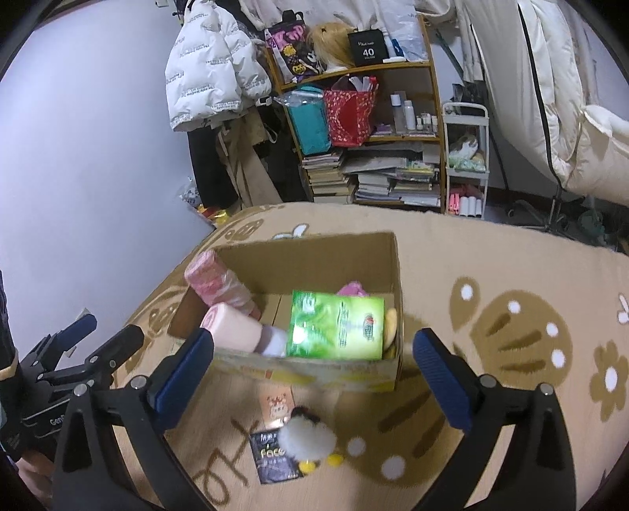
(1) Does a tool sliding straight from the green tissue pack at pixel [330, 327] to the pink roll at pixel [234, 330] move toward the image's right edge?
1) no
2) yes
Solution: 1)
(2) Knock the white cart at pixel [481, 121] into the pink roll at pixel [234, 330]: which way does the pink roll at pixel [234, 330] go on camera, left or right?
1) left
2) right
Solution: 1)
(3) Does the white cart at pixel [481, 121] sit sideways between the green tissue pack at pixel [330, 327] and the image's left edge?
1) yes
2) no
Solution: 2)
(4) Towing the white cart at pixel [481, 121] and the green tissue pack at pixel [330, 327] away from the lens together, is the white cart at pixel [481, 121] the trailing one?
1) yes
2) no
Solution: 2)
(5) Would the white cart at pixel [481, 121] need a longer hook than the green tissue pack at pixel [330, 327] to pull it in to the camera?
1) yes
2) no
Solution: 1)
